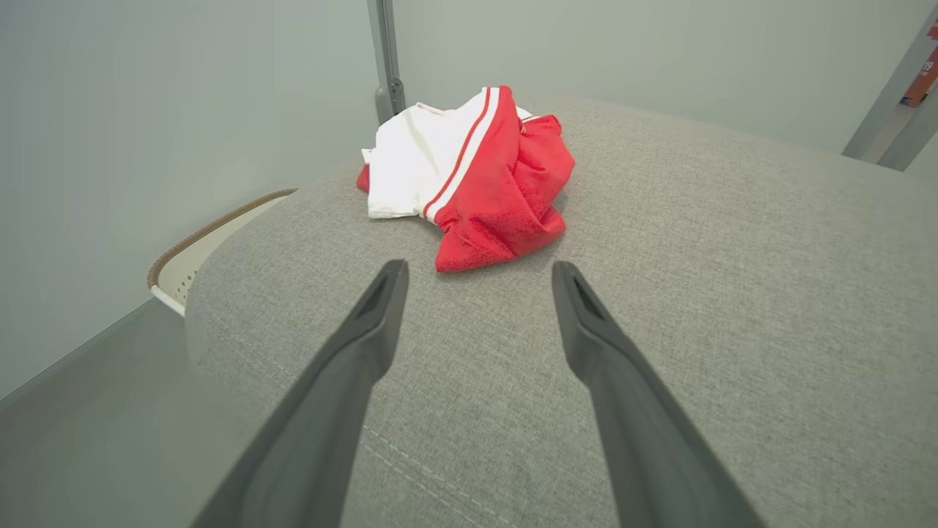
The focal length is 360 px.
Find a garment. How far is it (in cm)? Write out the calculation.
Position in the image: (467, 169)
Edge pixels: (368, 203), (572, 157)
Size in the image = √((572 - 368)² + (203 - 157)²) = 209 px
True size ≈ 15.0 cm
Depth = focal length · true size / size in the image = 360 · 15.0 / 209 = 25.8 cm
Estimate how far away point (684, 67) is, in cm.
62.8
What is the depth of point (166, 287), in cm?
49.6
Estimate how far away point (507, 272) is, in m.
0.226
